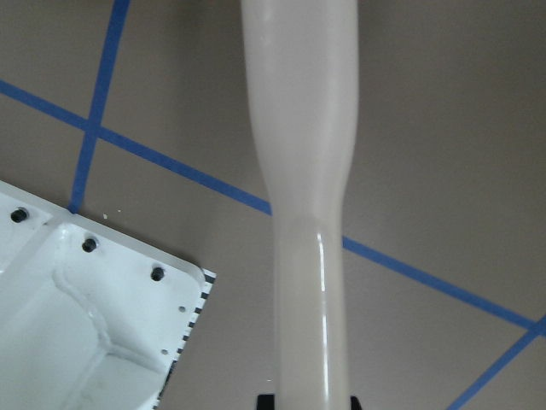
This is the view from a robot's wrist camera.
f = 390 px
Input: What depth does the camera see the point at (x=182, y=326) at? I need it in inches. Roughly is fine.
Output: around 14 in
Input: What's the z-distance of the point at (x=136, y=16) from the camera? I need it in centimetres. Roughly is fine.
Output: around 26 cm
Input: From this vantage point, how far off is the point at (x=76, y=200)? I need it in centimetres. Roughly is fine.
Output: around 33 cm
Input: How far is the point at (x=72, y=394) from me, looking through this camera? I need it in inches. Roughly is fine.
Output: around 13 in
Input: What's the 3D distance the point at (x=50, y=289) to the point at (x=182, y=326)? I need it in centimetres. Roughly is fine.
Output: around 12 cm
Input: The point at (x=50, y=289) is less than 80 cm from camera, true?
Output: yes
